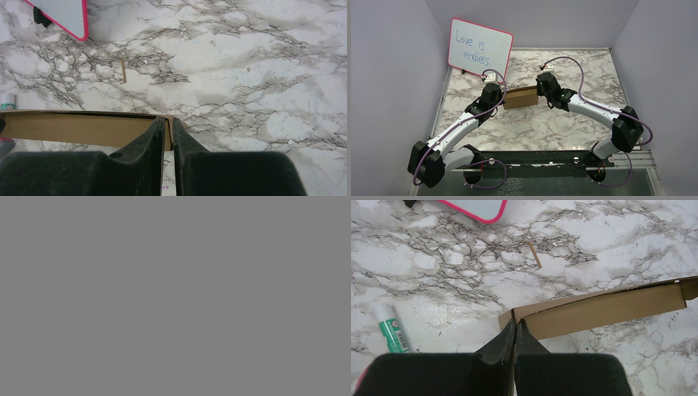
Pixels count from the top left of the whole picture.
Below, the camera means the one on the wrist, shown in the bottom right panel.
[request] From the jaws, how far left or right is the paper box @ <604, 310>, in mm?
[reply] Right 85mm
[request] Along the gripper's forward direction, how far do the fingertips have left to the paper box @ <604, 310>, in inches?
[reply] 0.9in
